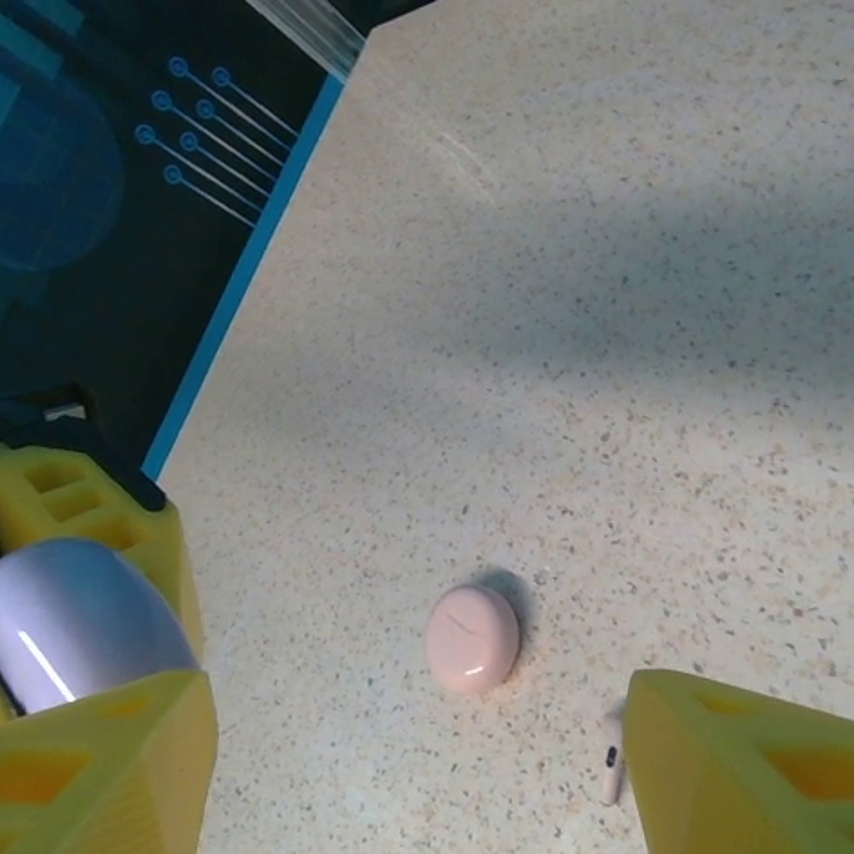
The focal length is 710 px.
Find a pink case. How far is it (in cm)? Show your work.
Position in the image: (474, 635)
Edges: (474, 583), (474, 693)
Apparent span = 693 - 583 = 110 px
Actual span ≈ 4.8 cm
Distance = focal length × actual span / apparent span = 710 × 4.8 / 110 = 31.0 cm
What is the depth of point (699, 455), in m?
0.291
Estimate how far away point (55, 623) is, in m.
0.098
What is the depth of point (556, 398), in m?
0.358
